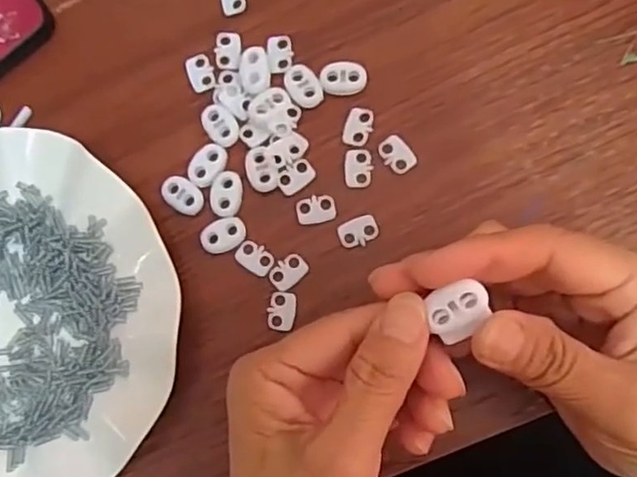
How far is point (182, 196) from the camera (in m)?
0.307
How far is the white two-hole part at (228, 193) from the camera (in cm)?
30.6
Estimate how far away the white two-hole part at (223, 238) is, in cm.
30.5
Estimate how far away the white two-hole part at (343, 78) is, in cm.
30.4
